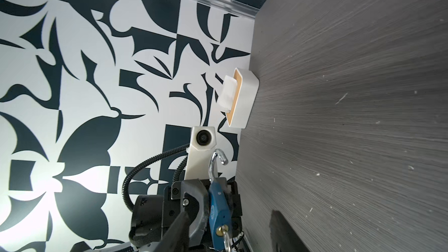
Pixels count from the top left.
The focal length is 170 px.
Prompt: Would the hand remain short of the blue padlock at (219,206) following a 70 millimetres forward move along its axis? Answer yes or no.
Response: no

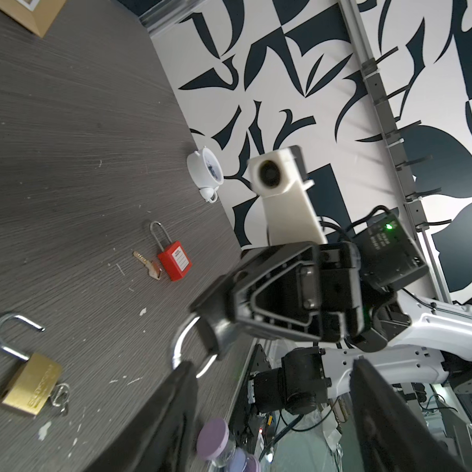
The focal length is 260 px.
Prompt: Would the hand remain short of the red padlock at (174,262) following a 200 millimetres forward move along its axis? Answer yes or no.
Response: yes

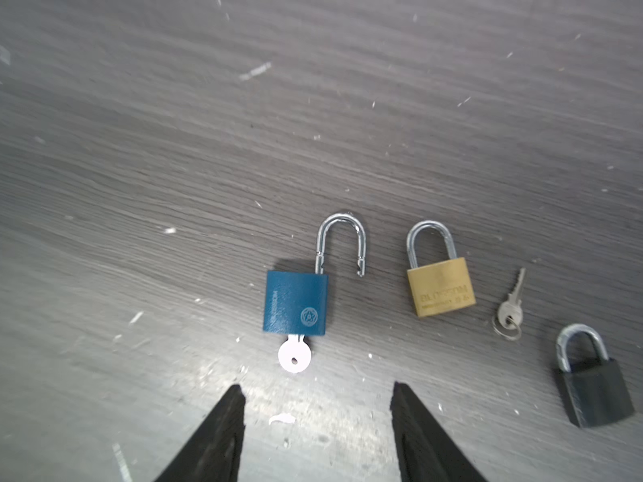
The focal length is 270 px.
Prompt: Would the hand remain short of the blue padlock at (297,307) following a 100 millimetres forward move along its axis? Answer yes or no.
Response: no

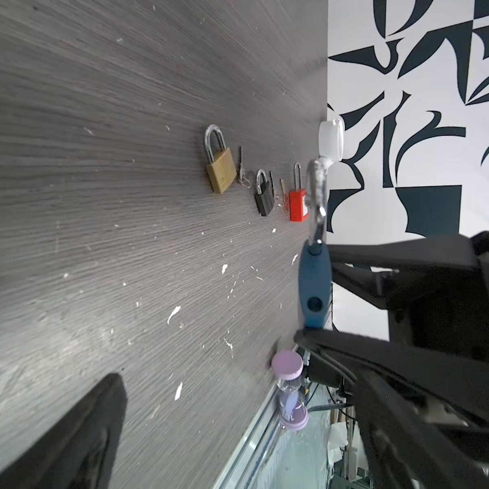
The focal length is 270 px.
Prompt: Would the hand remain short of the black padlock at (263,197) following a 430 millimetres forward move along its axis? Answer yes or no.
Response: no

